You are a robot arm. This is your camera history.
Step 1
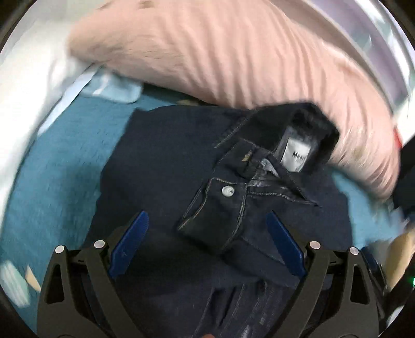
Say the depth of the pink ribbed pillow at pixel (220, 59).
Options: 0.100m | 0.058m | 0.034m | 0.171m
0.171m

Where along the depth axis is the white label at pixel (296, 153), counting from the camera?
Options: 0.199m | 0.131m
0.199m

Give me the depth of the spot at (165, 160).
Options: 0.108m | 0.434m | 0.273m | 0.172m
0.172m

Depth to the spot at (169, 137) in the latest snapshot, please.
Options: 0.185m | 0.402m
0.185m

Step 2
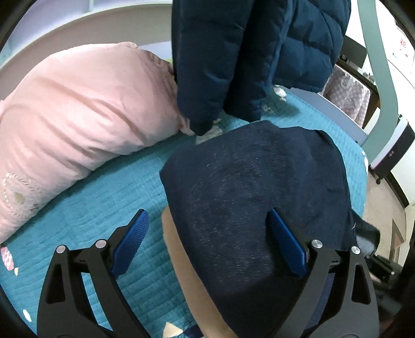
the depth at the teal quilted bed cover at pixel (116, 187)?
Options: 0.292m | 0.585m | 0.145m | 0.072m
0.292m

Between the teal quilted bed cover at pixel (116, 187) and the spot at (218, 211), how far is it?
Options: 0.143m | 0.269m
0.269m

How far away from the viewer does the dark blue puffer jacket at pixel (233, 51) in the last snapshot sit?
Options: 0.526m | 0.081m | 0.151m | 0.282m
0.151m

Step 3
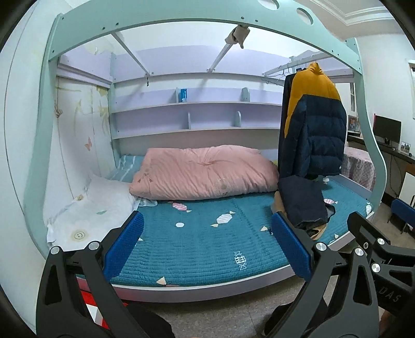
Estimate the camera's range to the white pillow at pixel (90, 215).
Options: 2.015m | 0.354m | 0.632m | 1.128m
0.632m

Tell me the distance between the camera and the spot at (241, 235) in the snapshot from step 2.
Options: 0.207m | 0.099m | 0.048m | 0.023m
0.099m

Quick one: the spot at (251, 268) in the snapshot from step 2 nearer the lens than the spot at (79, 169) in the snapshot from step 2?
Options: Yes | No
Yes

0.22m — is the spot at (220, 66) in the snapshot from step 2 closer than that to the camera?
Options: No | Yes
Yes

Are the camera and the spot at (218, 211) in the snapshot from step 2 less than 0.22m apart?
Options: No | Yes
Yes

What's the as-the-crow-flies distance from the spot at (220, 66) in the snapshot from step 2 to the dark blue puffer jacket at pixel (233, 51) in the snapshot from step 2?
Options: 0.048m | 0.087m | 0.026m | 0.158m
0.026m

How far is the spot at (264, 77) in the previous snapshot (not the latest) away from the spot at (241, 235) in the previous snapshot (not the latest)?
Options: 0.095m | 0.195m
0.195m

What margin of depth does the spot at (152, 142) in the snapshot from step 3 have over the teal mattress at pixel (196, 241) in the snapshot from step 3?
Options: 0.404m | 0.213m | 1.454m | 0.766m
0.766m

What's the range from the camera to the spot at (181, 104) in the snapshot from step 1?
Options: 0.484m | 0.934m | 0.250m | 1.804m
0.250m

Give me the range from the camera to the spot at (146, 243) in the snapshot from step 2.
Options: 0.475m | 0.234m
0.234m

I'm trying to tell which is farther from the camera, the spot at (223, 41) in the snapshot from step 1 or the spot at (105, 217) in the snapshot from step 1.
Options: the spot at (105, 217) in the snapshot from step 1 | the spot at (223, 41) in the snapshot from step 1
the spot at (223, 41) in the snapshot from step 1

